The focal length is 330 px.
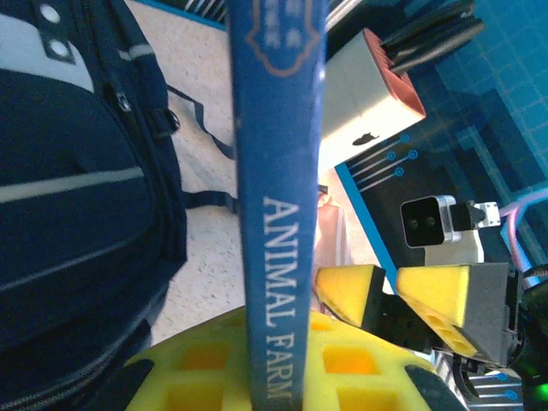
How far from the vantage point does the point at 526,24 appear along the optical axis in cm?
51.8

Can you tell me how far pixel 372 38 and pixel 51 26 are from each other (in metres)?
0.396

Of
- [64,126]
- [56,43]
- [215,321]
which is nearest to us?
[215,321]

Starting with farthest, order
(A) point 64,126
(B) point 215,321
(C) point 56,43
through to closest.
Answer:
(C) point 56,43 → (A) point 64,126 → (B) point 215,321

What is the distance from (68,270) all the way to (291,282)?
230mm

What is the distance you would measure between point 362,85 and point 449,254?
0.937ft

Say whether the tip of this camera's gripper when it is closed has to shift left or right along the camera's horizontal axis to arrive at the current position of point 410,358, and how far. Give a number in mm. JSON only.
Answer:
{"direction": "right", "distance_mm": 26}

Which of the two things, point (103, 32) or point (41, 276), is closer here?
point (41, 276)

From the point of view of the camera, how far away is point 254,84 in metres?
0.032

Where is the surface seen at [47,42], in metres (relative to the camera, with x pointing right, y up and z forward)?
(-0.201, 0.145, 0.293)

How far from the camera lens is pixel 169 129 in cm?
35.5

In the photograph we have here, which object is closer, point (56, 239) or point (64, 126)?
point (56, 239)

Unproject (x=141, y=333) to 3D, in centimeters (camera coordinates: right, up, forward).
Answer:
(-9.4, -9.1, 23.5)

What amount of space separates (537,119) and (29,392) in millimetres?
696

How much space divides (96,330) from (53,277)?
44 mm

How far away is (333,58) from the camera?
19.82 inches

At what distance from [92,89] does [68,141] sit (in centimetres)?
8.6

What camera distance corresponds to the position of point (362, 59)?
0.462 meters

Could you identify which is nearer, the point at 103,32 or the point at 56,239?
the point at 56,239

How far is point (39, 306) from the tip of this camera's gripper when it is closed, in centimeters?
18.9

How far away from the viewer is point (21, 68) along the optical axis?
0.866ft

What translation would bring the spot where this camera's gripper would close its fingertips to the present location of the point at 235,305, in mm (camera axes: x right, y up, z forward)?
(-44, -79, 282)

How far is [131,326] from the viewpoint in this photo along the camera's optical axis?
22.4 centimetres

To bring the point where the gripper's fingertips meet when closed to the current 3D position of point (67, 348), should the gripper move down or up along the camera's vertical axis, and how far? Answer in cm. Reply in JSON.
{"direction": "down", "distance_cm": 5.5}

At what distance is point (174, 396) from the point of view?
0.059 m

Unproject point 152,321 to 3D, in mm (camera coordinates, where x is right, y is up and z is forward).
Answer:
(-93, -89, 254)

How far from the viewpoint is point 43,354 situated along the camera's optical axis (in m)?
0.198
